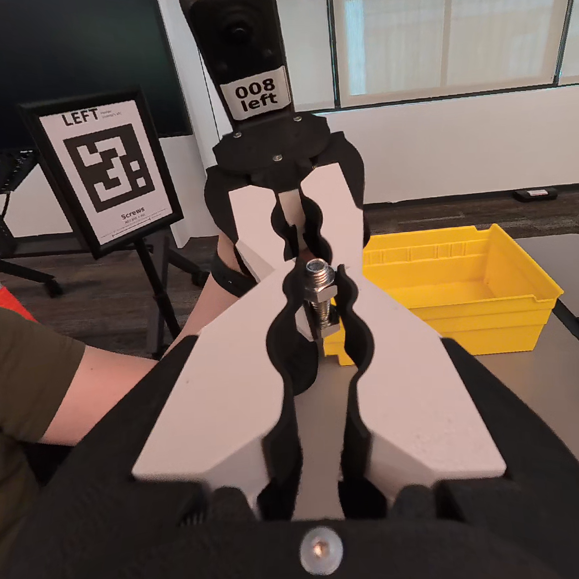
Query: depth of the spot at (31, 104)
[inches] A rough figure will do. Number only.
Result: 28
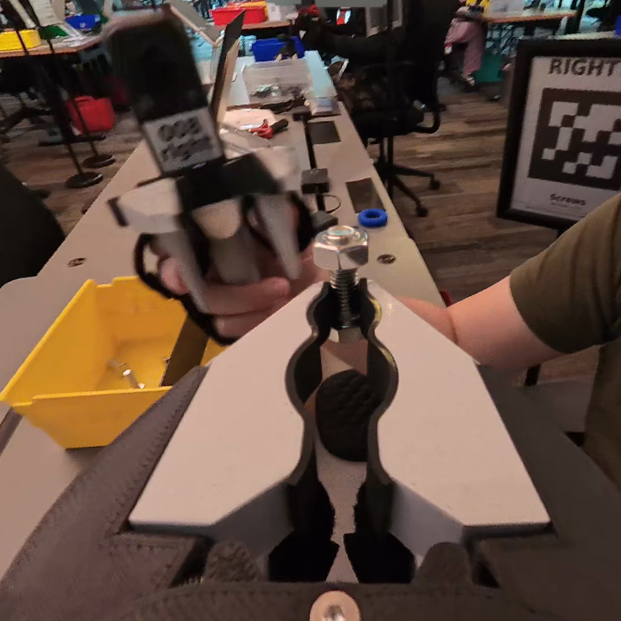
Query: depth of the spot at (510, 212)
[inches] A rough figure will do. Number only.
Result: 32
